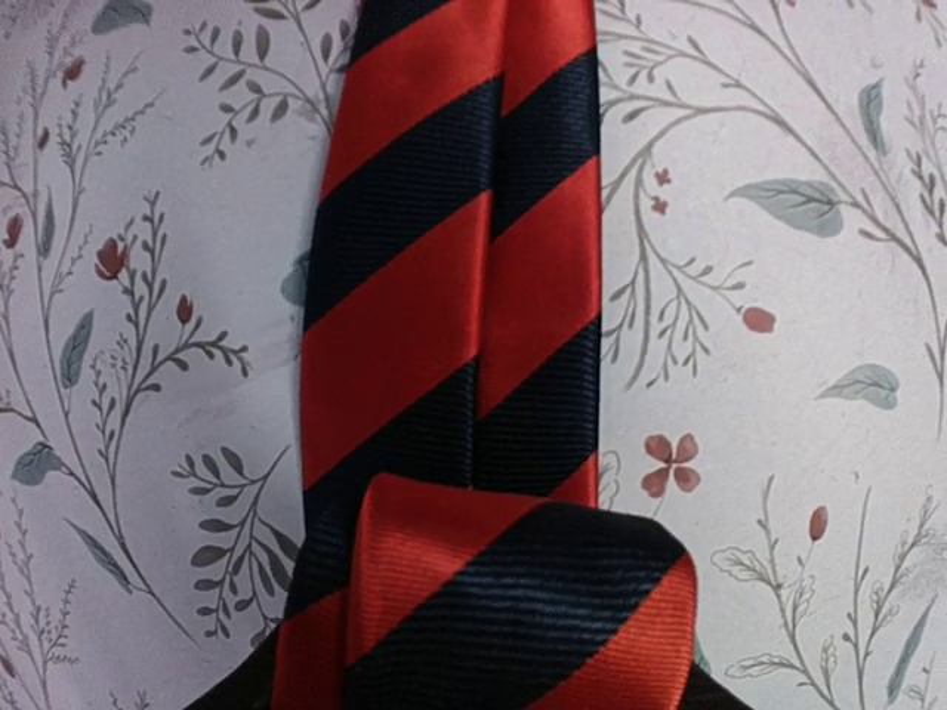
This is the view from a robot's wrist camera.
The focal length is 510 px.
Q: Could you work out how far sideways the hand must move to line up with the striped strip located at (534, 607)? Answer in a sentence.
A: The side-to-side move that centers the gripper on the striped strip located at (534, 607) is 0.7cm to the right.
